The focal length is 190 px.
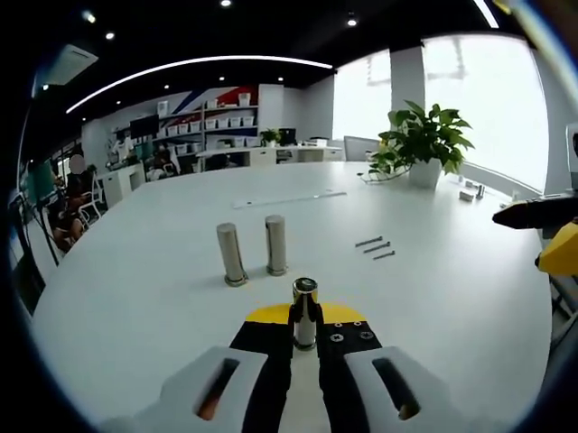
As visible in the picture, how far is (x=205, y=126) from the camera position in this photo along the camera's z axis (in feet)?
13.63

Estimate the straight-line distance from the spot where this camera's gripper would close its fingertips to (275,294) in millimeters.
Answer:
72

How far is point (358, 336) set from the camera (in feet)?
0.22

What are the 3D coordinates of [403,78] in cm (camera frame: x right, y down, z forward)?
(153.6, -210.2, 197.4)

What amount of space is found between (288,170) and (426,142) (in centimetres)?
59.6

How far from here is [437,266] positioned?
21.0 cm

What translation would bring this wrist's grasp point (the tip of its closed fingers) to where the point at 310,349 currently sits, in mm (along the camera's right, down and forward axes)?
(4, 42, 8)

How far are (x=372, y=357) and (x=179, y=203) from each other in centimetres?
51.8

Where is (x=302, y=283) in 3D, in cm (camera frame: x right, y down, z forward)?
(0.2, 3.7, 10.7)

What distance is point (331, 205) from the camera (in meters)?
0.42

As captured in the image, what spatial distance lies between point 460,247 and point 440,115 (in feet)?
1.93

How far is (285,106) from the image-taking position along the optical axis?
5113 millimetres

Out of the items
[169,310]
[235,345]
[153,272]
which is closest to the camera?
[235,345]

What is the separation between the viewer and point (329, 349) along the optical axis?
0.203 ft

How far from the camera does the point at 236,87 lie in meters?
4.27

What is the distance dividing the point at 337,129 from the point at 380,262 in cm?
443.8

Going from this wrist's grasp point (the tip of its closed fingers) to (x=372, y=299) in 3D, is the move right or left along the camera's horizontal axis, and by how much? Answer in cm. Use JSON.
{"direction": "right", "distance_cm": 6.8}

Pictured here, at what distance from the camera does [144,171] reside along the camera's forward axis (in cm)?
265.0

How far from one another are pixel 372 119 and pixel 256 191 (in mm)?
3360

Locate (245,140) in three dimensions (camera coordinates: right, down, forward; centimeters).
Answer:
(-150.3, -216.0, 476.3)

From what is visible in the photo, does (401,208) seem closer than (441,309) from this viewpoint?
No

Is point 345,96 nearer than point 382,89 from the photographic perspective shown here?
No

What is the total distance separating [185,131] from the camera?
3.95 metres

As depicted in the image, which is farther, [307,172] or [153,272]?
[307,172]

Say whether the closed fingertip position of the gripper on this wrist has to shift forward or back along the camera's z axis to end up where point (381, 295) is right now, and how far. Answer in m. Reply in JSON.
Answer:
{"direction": "forward", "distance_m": 0.059}

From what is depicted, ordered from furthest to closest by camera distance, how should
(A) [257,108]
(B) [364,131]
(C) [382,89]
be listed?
1. (A) [257,108]
2. (B) [364,131]
3. (C) [382,89]
